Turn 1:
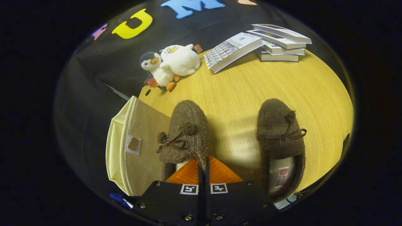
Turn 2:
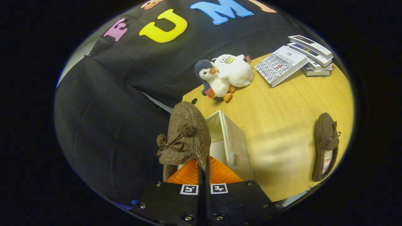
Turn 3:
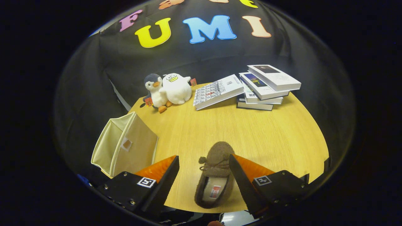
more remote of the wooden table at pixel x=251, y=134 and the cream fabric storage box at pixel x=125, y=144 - the wooden table
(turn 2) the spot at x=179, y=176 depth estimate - 8.8 cm
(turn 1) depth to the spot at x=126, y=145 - 14.3 cm
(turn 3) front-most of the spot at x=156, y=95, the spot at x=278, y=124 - the spot at x=278, y=124
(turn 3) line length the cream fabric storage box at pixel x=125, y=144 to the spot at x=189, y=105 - 38.2 cm
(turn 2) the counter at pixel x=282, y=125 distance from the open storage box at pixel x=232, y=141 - 21.3 cm
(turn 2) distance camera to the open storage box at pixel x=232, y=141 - 21.4 cm
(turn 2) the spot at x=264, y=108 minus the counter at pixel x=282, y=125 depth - 7.4 cm
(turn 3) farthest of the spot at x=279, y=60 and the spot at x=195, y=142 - the spot at x=279, y=60
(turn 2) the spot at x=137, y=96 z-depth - 79.7 cm
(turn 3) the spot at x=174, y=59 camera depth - 66.2 cm
